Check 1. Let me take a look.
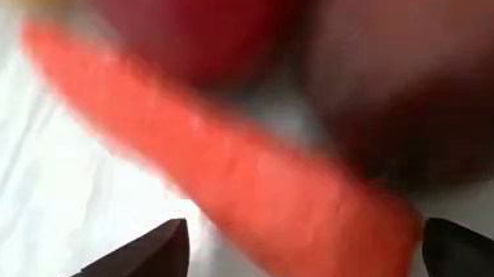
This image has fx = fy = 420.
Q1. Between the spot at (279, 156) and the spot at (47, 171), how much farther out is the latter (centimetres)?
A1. 4.0 centimetres

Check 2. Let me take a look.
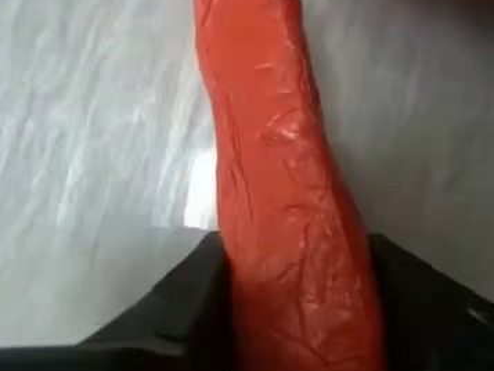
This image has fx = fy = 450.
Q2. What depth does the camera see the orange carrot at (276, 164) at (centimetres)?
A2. 8.8 centimetres

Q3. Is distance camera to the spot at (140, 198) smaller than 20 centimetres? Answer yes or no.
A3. yes

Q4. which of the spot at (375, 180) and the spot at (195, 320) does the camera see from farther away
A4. the spot at (375, 180)

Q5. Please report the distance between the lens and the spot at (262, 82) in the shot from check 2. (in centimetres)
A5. 9.3 centimetres

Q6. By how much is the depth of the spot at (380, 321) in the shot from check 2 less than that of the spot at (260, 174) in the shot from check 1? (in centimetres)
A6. 2.3 centimetres

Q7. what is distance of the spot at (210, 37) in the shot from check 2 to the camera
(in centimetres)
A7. 9.9 centimetres

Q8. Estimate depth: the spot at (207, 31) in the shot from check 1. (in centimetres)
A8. 10.0 centimetres

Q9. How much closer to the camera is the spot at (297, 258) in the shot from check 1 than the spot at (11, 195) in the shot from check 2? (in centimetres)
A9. 2.1 centimetres

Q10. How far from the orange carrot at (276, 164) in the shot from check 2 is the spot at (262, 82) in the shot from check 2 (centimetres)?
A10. 1.8 centimetres

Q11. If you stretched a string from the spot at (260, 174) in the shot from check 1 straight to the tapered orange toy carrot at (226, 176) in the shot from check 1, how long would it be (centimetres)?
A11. 1.0 centimetres

